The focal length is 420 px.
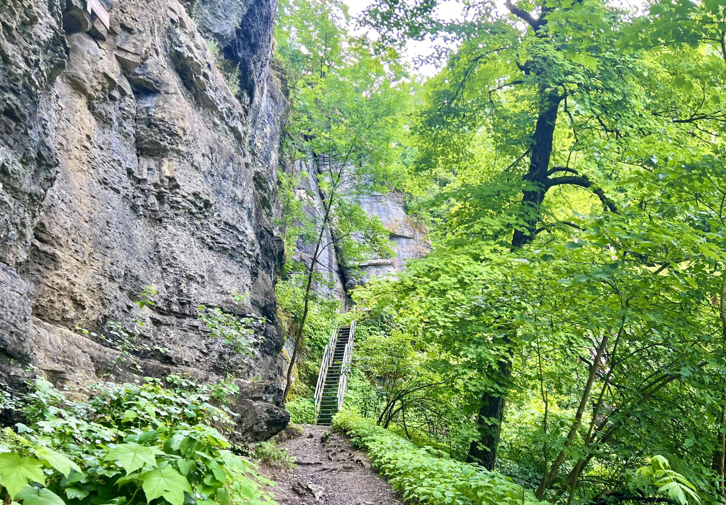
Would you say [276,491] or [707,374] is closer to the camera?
[707,374]

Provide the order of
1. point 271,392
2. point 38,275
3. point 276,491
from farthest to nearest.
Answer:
point 271,392
point 276,491
point 38,275

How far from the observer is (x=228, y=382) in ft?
16.8

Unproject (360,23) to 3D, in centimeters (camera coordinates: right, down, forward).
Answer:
(-5, -449, 825)

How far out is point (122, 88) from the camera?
229 inches

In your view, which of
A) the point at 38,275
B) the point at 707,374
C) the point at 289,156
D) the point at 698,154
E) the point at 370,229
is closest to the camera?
the point at 707,374

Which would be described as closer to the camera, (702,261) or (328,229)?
(702,261)

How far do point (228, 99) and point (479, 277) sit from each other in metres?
5.81

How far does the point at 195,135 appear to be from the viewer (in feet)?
22.6

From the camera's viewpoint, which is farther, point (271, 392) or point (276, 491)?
point (271, 392)

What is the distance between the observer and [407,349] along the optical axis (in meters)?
10.0

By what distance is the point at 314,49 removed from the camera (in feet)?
56.6

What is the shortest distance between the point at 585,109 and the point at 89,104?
23.2 ft

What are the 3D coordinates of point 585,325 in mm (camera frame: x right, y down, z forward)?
(1652, 542, 3127)

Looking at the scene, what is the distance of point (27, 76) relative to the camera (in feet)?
11.8

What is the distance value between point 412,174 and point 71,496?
8.77 metres

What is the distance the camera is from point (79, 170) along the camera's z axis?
4.78 metres

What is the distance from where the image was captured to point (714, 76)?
316 centimetres

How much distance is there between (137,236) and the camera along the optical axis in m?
5.54

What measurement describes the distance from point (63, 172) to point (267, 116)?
7752mm

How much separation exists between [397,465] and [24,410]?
14.3 feet

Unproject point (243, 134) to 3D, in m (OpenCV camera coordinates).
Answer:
(-2.44, -2.41, 8.61)

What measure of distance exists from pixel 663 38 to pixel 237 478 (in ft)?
13.5
